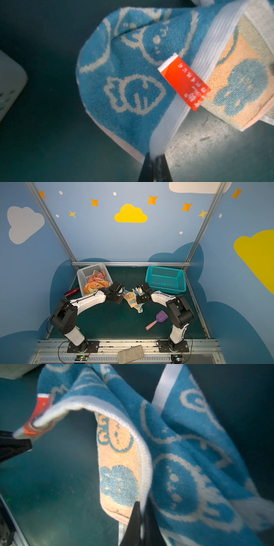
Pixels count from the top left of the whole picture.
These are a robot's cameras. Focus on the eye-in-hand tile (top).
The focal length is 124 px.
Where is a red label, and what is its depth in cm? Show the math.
Pixel: (184, 84)
Edge pixels: (165, 61), (202, 100)
Size in the image = √((202 - 165)² + (100 - 61)²) = 54 px
Real size ≈ 3.8 cm
Depth = focal length · real size / size in the image = 124 · 3.8 / 54 = 8.7 cm
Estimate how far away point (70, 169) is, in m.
0.15
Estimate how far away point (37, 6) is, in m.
0.14
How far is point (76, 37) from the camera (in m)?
0.15
